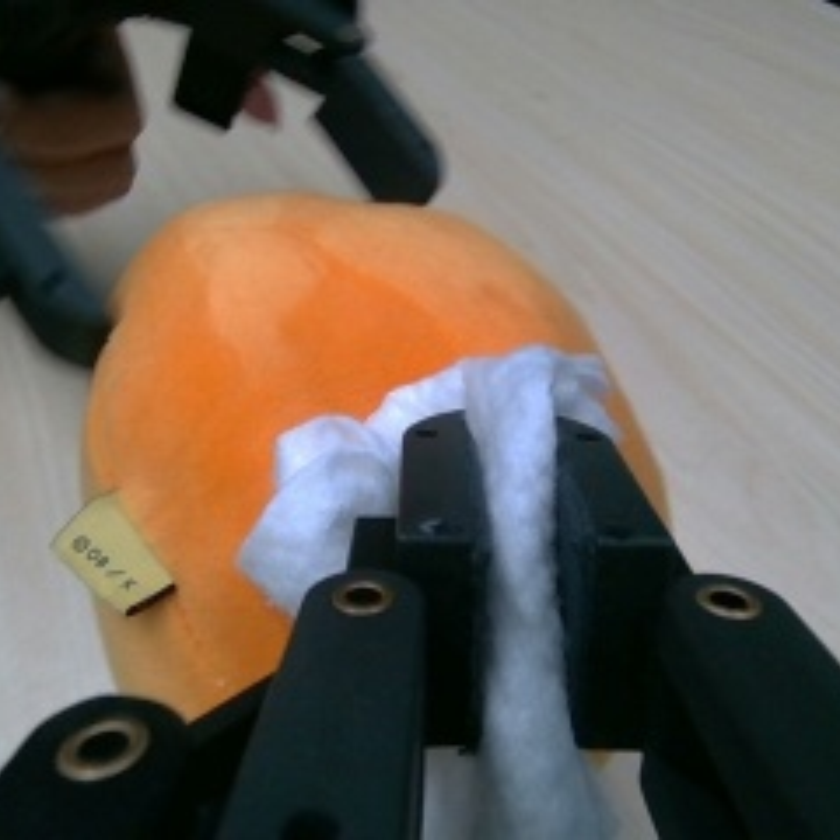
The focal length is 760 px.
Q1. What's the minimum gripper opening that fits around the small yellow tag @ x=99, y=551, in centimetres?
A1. 1.1 centimetres.

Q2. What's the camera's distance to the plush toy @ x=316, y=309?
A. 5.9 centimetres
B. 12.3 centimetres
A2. B.

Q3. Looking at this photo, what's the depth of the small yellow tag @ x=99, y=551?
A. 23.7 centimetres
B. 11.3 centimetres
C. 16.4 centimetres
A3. B.

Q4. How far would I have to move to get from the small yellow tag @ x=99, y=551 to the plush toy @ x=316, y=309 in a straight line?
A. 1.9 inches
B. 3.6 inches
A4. A.

